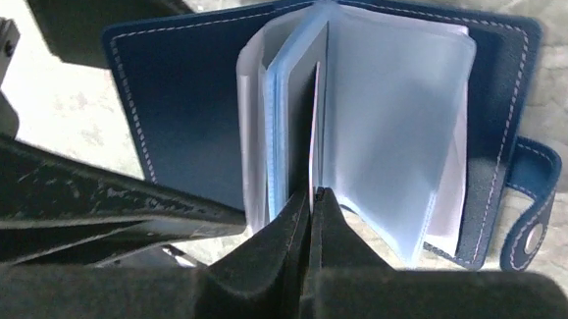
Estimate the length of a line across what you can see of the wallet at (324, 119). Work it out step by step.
True span ≈ 14.8 cm
Endpoints: (119, 91), (553, 151)
Span in pixels = √((553 - 119)² + (151 - 91)²) = 438 px
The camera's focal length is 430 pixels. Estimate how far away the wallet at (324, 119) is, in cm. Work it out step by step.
Depth = focal length · true span / span in pixels = 430 · 14.8 / 438 = 14.5 cm
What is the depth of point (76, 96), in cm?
33.6
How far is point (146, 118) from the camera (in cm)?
15.1
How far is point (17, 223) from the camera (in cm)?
8.8
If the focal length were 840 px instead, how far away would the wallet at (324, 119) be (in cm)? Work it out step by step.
Depth = focal length · true span / span in pixels = 840 · 14.8 / 438 = 28.4 cm
